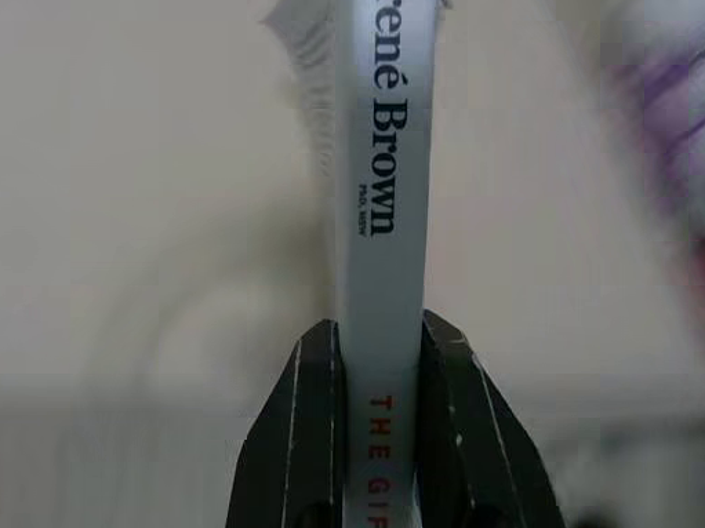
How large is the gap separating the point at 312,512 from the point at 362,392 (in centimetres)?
2.2

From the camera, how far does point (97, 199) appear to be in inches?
11.87

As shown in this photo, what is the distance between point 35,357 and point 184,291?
0.283 ft

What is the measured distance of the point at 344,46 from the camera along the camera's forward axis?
74mm

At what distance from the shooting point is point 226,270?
0.297 meters

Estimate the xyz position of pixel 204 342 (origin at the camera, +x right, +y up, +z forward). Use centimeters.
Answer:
(-7.8, -4.1, 29.3)

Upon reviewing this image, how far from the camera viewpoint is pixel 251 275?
297 millimetres

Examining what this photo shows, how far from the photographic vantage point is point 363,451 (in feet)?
0.288

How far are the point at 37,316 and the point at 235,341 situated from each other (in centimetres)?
10.6

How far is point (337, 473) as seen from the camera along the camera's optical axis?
0.070 metres

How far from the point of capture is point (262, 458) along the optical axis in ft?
0.226

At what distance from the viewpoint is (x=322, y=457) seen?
0.226 feet

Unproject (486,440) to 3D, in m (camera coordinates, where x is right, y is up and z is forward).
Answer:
(0.017, -0.022, 0.072)

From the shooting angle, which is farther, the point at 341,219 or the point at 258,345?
the point at 258,345

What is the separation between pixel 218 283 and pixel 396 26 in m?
0.240

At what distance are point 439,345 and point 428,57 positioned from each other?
0.135 feet

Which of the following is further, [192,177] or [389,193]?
[192,177]

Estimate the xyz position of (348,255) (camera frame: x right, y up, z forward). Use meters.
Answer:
(-0.001, 0.001, 0.079)

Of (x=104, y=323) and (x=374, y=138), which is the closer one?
(x=374, y=138)

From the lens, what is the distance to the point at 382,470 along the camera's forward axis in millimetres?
89
